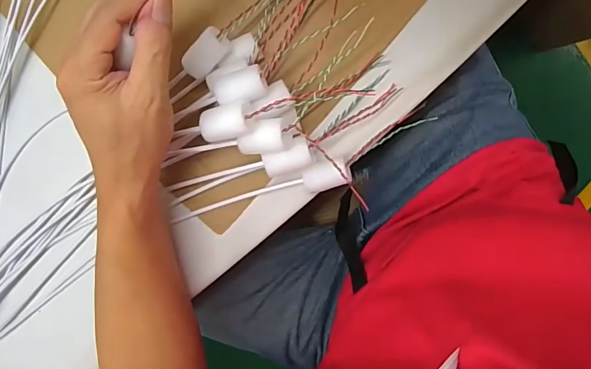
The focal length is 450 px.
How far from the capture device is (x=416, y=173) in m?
0.481

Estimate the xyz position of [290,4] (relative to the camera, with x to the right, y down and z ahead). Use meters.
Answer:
(-0.004, -0.134, 0.317)

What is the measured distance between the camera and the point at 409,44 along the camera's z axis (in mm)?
322

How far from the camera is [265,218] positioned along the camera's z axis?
35.6 centimetres

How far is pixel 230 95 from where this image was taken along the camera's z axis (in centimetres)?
28.5

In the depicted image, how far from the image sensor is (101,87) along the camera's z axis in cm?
23.8

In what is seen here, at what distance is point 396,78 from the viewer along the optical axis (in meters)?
0.327

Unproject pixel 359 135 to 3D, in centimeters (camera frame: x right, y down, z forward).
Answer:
(4.8, -3.7, 33.3)

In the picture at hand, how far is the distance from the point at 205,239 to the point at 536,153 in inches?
15.12

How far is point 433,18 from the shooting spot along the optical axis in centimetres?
31.7

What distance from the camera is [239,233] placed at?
14.17 inches

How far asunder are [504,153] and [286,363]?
370mm

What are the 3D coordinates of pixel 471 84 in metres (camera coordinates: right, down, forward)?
(0.195, -0.105, 0.458)

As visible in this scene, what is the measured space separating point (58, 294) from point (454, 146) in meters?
0.435

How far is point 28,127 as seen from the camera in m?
0.366
